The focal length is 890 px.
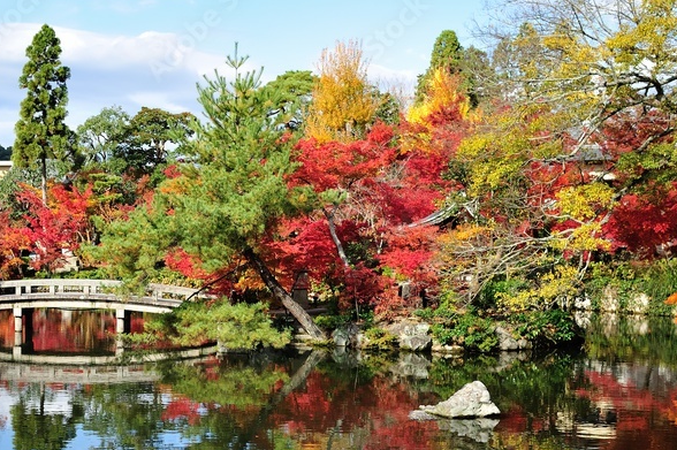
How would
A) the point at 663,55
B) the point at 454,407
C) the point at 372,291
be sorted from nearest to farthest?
the point at 663,55
the point at 454,407
the point at 372,291

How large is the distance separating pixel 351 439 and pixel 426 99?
31852 millimetres

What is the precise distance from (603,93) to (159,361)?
45.7 ft

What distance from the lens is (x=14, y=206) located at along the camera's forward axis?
3663 centimetres

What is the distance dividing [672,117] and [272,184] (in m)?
9.56

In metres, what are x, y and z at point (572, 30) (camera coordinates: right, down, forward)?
(3.81, -3.17, 14.83)

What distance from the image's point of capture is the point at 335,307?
2662 cm

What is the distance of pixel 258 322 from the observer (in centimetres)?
2308

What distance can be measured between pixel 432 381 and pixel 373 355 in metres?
3.46

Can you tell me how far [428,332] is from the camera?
24.4m

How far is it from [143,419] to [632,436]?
8826mm

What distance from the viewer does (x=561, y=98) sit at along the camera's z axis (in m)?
14.7

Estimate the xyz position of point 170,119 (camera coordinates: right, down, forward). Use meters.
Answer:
(-7.54, -4.77, 39.59)

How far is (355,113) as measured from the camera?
42.5 meters

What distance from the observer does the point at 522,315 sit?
24.5 metres

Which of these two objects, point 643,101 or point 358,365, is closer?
point 643,101

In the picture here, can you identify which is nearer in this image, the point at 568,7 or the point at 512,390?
the point at 568,7

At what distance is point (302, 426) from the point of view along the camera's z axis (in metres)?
16.3

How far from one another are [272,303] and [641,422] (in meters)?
12.8

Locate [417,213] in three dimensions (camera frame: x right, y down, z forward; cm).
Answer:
(218, -32, 2481)

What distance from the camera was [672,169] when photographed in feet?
48.5

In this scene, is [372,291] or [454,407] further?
[372,291]

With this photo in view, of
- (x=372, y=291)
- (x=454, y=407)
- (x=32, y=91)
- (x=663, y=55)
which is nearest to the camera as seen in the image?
(x=663, y=55)
